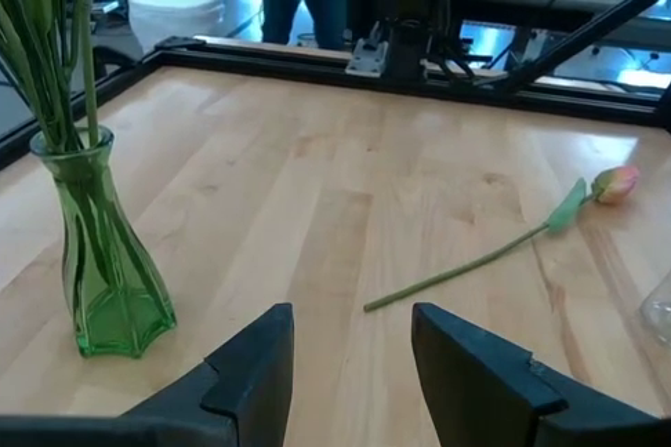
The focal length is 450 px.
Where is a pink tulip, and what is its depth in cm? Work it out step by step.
Position in the image: (616, 180)
Edge pixels: (615, 169), (615, 203)
Size in the image = 203 − 169 = 34 px
Physical size ≈ 3.4 cm
Depth = focal length × physical size / size in the image = 450 × 3.4 / 34 = 45.0 cm
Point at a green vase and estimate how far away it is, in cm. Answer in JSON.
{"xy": [116, 290], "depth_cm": 25.2}
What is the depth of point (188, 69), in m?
0.670
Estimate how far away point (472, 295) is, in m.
0.325
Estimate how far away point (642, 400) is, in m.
0.262
